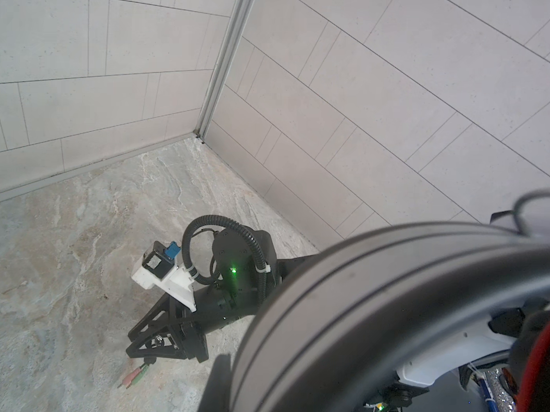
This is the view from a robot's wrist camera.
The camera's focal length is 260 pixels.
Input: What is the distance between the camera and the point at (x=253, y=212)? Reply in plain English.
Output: The camera is 77.1 cm from the point at (x=253, y=212).
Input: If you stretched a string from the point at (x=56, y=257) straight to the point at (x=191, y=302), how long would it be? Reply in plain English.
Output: Roughly 30.9 cm in a straight line.
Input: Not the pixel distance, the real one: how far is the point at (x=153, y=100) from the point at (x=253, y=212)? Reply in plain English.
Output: Best guess: 39.7 cm.
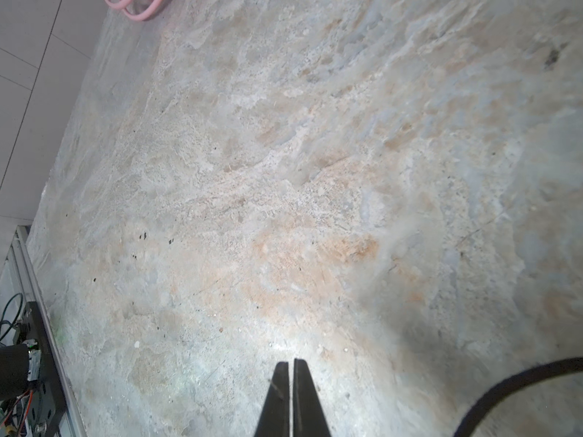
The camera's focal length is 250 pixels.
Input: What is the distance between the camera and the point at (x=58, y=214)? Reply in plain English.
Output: The camera is 40.5 cm from the point at (x=58, y=214).
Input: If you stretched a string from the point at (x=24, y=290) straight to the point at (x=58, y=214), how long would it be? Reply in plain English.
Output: Roughly 14.8 cm in a straight line.
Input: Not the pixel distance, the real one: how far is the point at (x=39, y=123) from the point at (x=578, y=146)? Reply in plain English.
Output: Best guess: 70.7 cm.
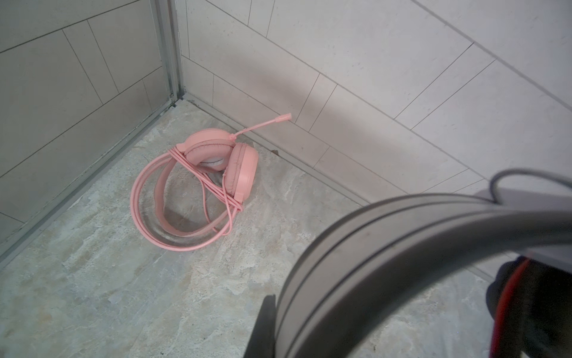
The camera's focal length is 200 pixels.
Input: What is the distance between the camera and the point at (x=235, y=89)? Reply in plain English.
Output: The camera is 46.2 cm from the point at (x=235, y=89).
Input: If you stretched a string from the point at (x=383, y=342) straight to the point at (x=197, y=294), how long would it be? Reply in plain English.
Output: Roughly 36.8 cm in a straight line.
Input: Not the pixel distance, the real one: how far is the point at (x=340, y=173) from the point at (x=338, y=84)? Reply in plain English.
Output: Best guess: 22.3 cm.
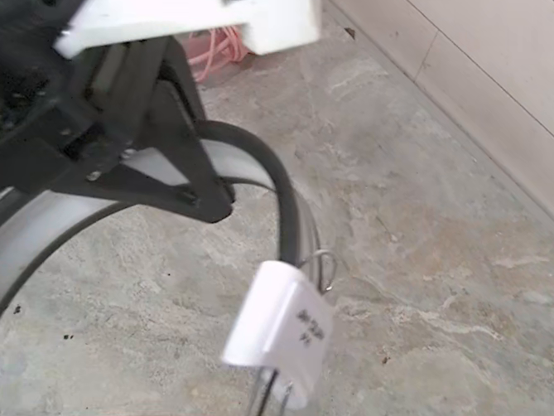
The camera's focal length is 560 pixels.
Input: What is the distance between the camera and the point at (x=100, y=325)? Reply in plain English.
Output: The camera is 51.4 cm from the point at (x=100, y=325).
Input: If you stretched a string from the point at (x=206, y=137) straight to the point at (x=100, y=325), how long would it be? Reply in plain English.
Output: Roughly 31.0 cm in a straight line.
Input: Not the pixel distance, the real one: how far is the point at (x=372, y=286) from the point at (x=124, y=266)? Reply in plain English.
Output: Best guess: 23.5 cm.
